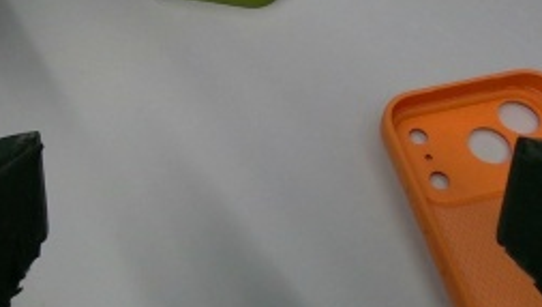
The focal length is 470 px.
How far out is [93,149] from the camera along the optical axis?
7.84 inches

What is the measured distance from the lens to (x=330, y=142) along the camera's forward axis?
7.83 inches

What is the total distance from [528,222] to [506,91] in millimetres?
134

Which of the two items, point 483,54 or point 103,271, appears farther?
point 483,54

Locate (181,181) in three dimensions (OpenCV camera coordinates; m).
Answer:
(-0.037, 0.011, 0.191)

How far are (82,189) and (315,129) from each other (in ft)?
0.334

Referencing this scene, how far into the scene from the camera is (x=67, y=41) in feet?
0.757

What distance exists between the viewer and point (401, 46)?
0.224 m

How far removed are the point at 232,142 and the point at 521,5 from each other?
16.0cm

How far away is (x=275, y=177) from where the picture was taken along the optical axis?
19.2 cm

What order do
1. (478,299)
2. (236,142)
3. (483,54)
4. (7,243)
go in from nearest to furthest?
(7,243) → (478,299) → (236,142) → (483,54)

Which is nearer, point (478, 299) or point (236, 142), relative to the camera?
point (478, 299)

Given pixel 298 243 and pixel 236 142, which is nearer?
pixel 298 243

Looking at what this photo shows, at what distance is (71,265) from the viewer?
17.5 centimetres

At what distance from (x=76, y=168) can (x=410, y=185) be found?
13.7cm

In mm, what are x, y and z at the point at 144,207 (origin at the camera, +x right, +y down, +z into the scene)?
(-51, 22, 186)

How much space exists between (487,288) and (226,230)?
0.303ft

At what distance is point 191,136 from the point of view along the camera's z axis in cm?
20.2

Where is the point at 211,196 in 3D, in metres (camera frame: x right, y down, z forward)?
(-0.025, 0.017, 0.188)

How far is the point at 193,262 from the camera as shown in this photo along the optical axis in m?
0.175

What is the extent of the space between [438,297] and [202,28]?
15.8 centimetres

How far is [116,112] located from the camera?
0.684ft

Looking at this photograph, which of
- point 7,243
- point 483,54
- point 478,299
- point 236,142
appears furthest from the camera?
point 483,54
